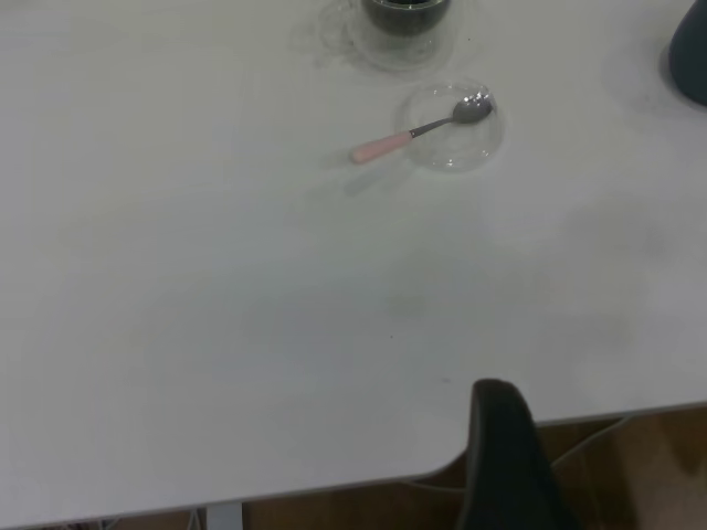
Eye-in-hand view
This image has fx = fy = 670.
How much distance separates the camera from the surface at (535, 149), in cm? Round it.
56
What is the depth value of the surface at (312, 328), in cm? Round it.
49
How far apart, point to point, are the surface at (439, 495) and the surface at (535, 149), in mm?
905
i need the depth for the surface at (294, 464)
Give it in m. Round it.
0.45
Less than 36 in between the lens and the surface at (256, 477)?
yes
